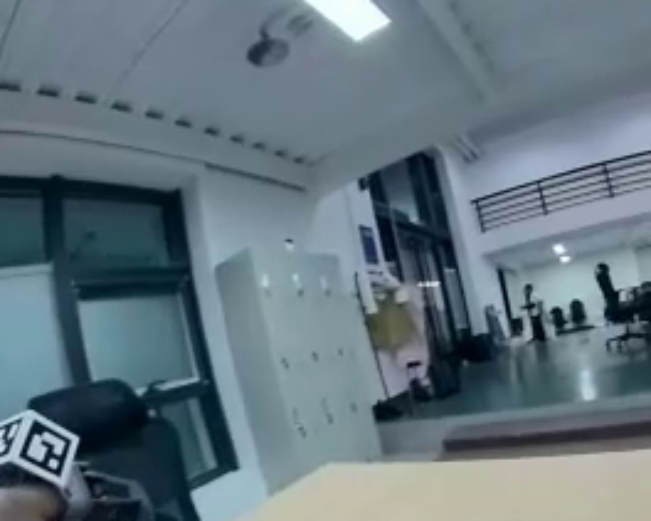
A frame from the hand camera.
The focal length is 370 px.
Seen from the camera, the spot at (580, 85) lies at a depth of eight feet.
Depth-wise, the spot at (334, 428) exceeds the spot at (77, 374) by one foot.
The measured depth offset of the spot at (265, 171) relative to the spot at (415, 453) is two feet.
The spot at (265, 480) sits eight feet from the camera.
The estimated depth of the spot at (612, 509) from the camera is one foot.
